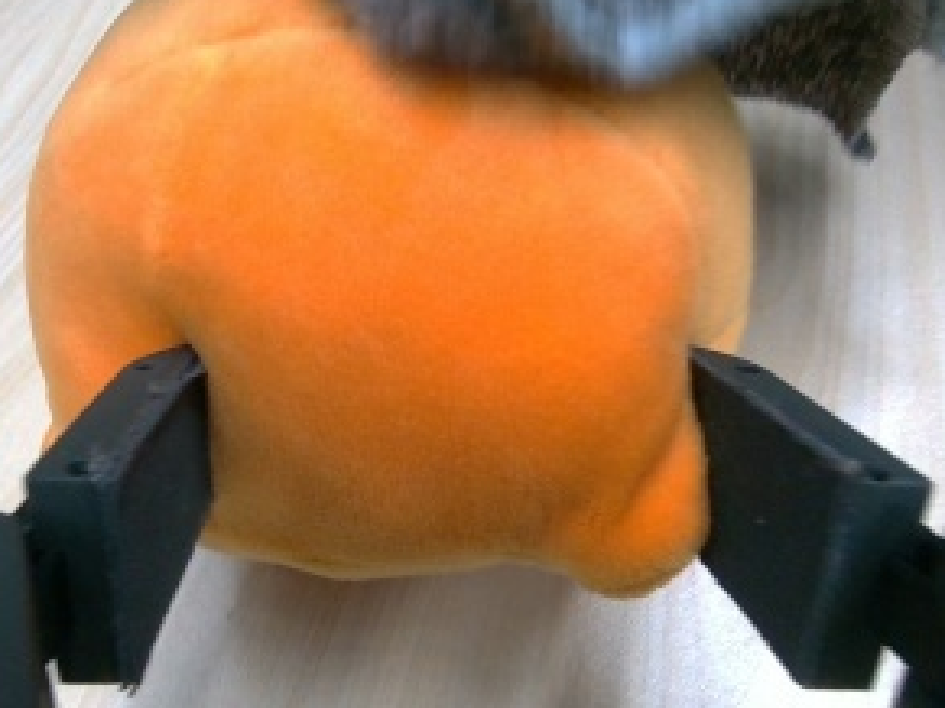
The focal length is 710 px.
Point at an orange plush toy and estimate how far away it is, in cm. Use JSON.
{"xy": [436, 251], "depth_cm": 7.3}
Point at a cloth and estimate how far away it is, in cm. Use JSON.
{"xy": [589, 11], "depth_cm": 7.4}
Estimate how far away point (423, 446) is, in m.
0.076
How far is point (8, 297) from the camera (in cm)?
22.4
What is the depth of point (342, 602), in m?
0.150
